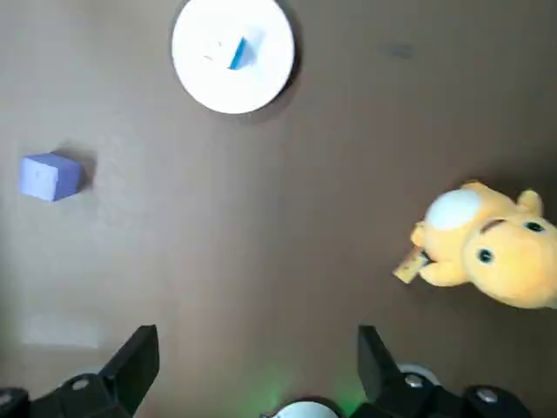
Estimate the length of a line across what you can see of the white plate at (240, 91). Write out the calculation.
Physical size ≈ 18.8 cm
Edge pixels: (172, 57), (293, 57)
Apparent size = 293 - 172 = 121 px
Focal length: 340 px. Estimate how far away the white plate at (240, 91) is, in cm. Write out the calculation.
Distance from the camera = focal length · physical size / apparent size = 340 · 18.8 / 121 = 52.8 cm
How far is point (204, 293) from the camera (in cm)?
64.3
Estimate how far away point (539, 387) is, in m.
0.658
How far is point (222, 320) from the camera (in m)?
0.656
